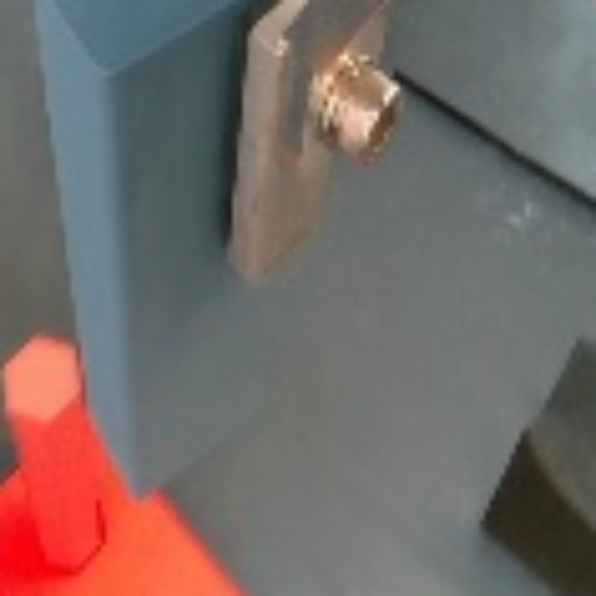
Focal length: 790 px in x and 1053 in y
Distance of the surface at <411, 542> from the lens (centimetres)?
46.5 cm
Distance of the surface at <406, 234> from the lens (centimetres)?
58.7 cm
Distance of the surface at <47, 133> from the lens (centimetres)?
46.2 cm
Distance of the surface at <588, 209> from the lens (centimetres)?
61.7 cm
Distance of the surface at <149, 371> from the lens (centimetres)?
16.9 cm
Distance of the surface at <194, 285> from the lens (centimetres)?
16.2 cm
